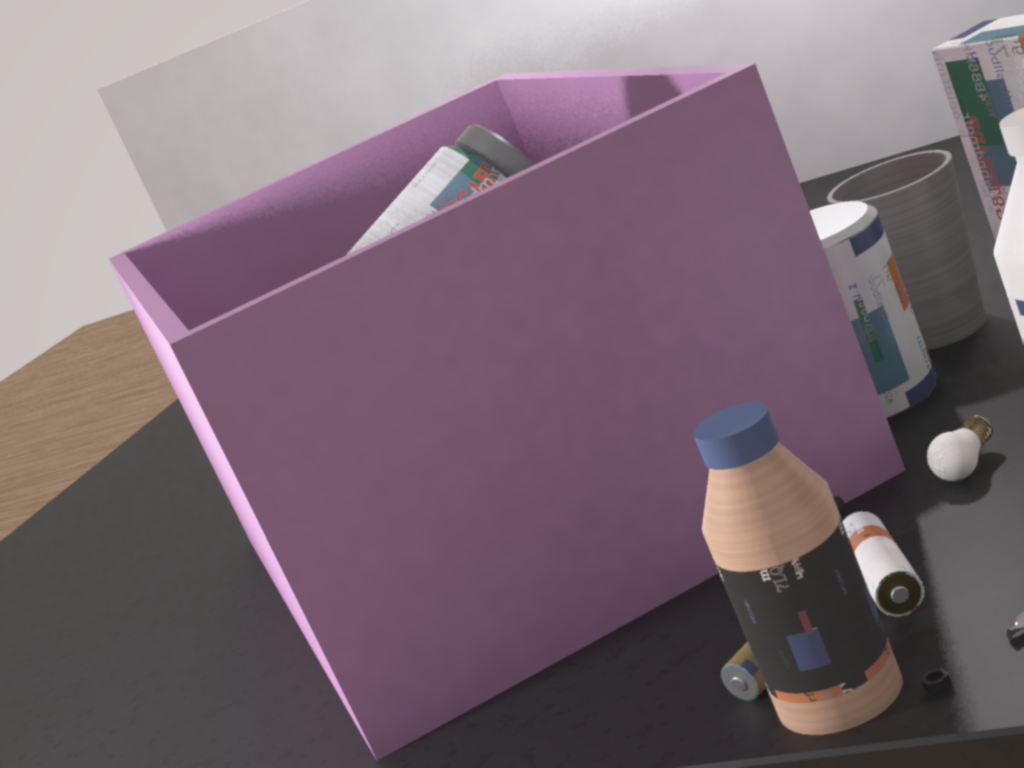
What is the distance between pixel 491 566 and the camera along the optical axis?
0.78 m

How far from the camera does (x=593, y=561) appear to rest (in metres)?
0.79

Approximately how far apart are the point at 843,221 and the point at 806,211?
94 millimetres

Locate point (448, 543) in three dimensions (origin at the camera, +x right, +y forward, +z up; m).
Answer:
(-0.030, 0.766, -0.074)

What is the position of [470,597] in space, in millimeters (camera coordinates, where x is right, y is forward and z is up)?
(-19, 774, -100)

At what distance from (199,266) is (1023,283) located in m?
0.59

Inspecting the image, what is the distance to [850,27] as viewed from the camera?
1.39 meters

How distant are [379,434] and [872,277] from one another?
29.2cm

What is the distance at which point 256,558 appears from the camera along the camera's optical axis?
3.656 ft

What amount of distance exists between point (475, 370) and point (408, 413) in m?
0.04

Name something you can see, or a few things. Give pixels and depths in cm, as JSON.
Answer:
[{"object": "cup", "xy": [925, 240], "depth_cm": 94.0}, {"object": "battery", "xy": [883, 565], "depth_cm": 70.4}]

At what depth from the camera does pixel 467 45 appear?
5.000 feet

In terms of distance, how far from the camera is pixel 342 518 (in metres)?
0.75

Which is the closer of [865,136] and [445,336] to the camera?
[445,336]

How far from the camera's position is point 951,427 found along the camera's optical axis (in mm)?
858

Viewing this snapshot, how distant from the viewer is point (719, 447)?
0.62 metres

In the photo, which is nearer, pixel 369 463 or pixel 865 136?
pixel 369 463

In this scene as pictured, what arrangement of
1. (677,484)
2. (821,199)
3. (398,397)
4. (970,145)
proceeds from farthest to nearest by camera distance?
1. (821,199)
2. (970,145)
3. (677,484)
4. (398,397)
